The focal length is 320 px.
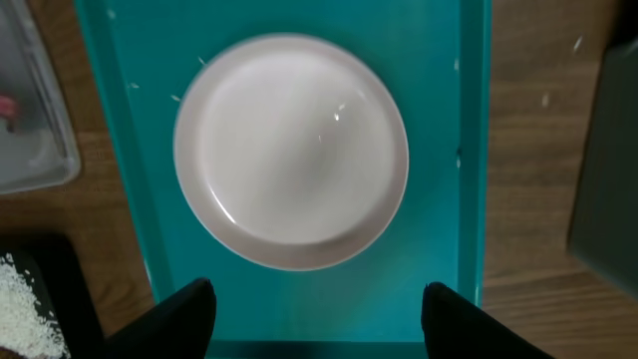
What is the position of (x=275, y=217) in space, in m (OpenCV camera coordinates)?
(-0.039, 0.032, 0.280)

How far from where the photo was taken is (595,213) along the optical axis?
23.6 centimetres

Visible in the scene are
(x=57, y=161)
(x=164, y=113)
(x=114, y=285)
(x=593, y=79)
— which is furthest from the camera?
(x=114, y=285)

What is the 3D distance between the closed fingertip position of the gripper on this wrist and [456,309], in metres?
0.039

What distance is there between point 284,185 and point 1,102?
0.253 metres

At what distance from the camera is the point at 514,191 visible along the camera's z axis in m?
0.258

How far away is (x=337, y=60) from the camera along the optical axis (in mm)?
241

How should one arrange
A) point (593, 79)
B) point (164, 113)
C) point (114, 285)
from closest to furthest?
1. point (593, 79)
2. point (164, 113)
3. point (114, 285)

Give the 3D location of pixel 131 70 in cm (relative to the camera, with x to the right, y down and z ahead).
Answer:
(-16.1, -9.3, 27.2)

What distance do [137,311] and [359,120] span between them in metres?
0.312

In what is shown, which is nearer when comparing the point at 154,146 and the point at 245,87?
the point at 245,87

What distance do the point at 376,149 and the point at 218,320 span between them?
239 mm

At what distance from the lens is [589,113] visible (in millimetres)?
234

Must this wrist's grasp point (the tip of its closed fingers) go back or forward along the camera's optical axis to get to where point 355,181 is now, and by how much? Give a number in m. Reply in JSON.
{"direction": "forward", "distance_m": 0.171}

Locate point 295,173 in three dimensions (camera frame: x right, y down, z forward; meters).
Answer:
(-0.021, -0.006, 0.268)

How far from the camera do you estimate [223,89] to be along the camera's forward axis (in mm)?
256

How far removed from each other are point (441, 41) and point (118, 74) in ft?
0.860

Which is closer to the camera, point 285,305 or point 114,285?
point 285,305

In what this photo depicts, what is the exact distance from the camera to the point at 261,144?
26.5 cm

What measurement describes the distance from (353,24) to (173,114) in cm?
16.6

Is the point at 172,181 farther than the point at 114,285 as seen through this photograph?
No

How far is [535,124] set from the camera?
0.242m

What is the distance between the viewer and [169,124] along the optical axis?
281mm

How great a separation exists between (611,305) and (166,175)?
15.88 inches

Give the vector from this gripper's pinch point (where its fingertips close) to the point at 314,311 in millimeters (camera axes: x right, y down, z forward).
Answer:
(-5, 94, 218)

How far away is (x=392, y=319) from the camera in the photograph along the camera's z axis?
0.997 feet

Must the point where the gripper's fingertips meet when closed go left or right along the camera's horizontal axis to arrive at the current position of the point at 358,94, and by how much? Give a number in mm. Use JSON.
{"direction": "right", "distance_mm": 29}
